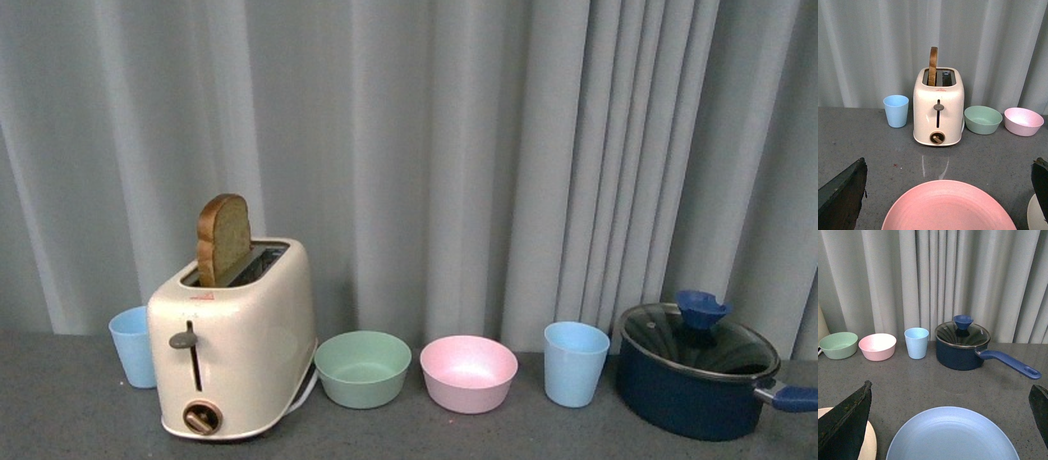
Find the offset of the pink plate at pixel (948, 215) from the fingertip point, expressed in the gripper frame. Give it in cm.

2.5 centimeters right, 28.0 centimeters down and 16.8 centimeters forward from the fingertips.

